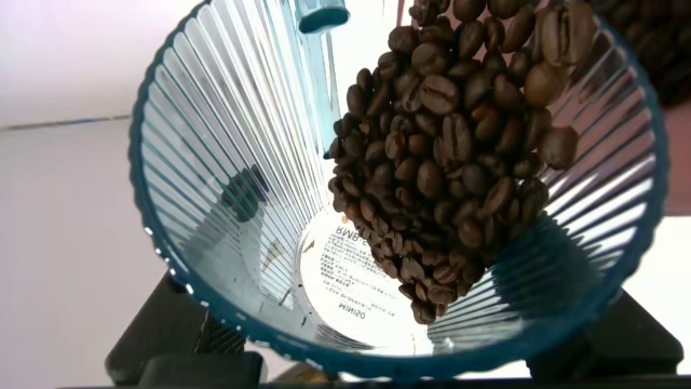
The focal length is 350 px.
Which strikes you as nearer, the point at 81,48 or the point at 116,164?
the point at 81,48

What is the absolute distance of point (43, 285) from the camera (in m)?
0.387

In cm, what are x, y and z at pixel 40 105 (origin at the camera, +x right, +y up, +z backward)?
(-36.6, 10.8, -42.3)

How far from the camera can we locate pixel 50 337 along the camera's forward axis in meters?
0.370

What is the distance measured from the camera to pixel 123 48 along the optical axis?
0.399 metres

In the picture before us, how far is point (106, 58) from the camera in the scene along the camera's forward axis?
0.401m

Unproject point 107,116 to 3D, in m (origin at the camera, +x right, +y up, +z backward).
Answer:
(-0.320, 0.107, -0.479)

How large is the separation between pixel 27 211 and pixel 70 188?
0.049m

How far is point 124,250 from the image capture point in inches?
16.70

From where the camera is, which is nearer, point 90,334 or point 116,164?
point 90,334

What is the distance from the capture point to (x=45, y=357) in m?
0.363

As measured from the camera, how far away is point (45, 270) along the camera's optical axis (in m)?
0.393

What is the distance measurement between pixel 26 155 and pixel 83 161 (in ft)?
0.205

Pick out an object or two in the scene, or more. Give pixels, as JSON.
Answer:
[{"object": "cup", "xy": [216, 162]}]

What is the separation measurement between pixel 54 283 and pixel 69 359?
0.085 m

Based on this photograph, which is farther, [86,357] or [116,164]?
[116,164]

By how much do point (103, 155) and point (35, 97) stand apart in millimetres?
94

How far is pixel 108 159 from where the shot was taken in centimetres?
46.6
